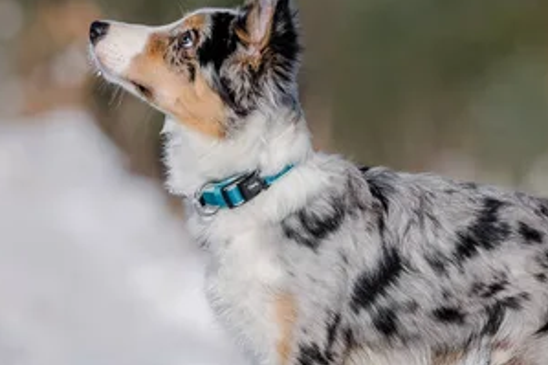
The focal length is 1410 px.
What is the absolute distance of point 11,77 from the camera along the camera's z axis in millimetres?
14289

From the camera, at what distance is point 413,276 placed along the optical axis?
17.1 feet

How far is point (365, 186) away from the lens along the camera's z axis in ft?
17.5

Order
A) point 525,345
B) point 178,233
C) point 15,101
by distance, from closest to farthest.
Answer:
point 525,345 → point 178,233 → point 15,101

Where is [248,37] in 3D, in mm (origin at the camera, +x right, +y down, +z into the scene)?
(-94, -532, 5172)

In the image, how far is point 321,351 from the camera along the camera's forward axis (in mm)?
5053

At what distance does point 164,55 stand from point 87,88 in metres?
8.82

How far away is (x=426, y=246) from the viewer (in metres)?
5.24

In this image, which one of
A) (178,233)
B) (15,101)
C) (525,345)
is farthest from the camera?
(15,101)

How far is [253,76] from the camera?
17.0ft

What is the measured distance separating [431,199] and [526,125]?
10384 millimetres

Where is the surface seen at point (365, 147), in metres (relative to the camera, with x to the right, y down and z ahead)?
(0.99, -0.38, 15.35)

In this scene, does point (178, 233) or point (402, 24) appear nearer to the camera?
point (178, 233)

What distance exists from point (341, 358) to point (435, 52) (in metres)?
11.5

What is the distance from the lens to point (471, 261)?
5203 millimetres

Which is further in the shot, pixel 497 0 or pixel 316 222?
pixel 497 0

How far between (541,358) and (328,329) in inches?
29.7

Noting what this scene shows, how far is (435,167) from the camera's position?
14.9 metres

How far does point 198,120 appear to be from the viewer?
206 inches

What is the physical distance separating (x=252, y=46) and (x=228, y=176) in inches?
19.5

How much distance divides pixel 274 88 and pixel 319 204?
0.46 m

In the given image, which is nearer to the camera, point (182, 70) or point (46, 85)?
point (182, 70)

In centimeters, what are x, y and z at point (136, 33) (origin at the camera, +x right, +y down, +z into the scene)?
(-51, -55, 522)
